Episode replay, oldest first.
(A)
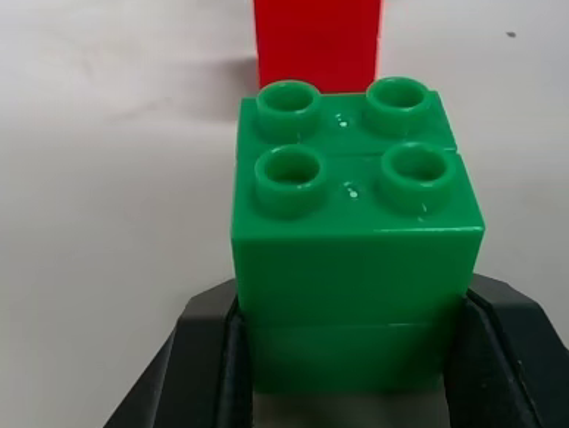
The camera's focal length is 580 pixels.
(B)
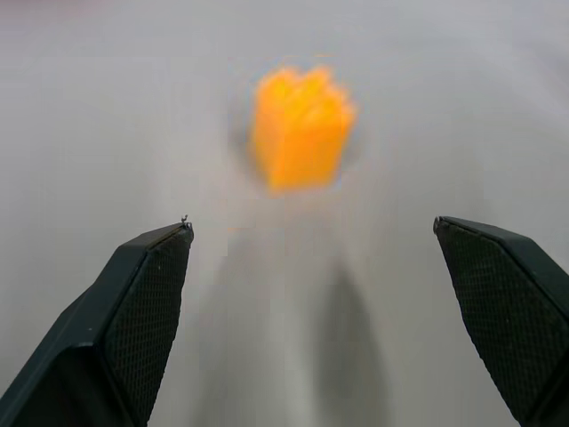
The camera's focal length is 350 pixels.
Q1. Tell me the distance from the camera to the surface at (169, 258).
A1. 81 mm.

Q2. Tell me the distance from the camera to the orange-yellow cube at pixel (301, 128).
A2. 139 mm.

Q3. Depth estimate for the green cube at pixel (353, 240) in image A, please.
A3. 73 mm.

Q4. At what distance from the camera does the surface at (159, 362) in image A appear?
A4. 76 mm.

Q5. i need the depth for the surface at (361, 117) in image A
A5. 93 mm.

